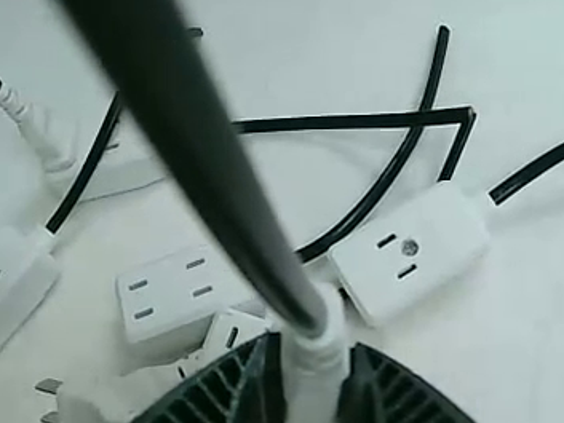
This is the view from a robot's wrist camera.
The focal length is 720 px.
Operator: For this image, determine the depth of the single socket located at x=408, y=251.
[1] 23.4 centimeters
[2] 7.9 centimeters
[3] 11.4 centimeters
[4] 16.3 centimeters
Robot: 1
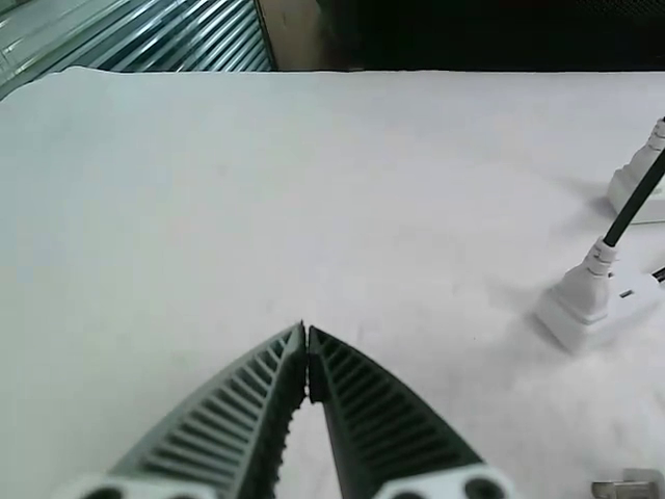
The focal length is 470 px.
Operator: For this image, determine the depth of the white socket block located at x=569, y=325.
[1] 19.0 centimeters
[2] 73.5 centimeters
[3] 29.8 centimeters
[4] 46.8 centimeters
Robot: 1
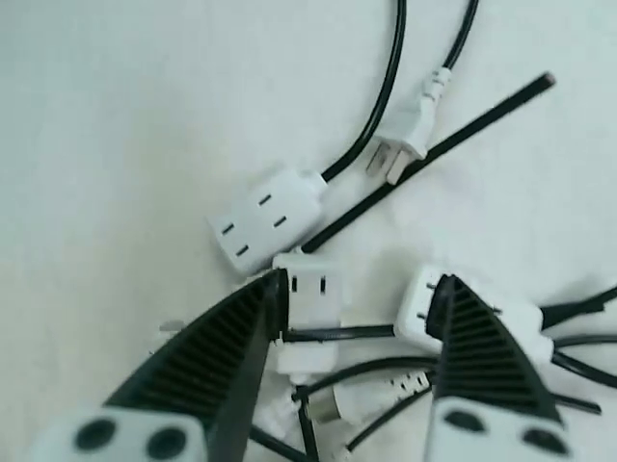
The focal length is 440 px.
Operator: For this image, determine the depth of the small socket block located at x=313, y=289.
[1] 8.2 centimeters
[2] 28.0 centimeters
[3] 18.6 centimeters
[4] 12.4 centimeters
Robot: 3
